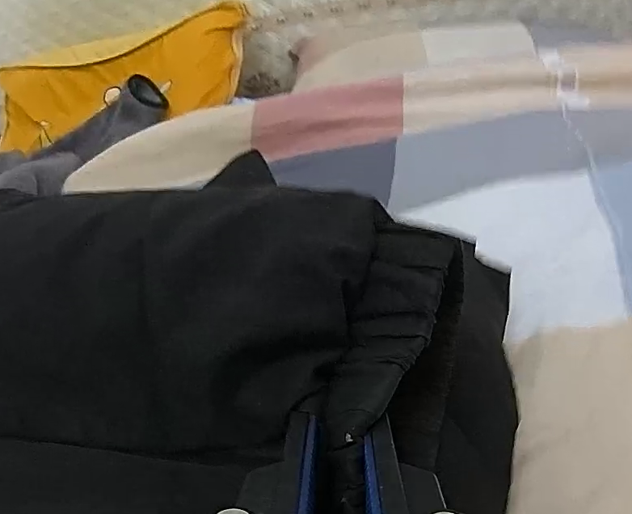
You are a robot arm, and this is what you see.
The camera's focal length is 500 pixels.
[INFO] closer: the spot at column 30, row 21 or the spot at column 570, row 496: spot at column 570, row 496
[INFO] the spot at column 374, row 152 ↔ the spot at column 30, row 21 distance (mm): 1019
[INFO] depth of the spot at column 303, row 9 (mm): 907
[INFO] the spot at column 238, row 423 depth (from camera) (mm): 115
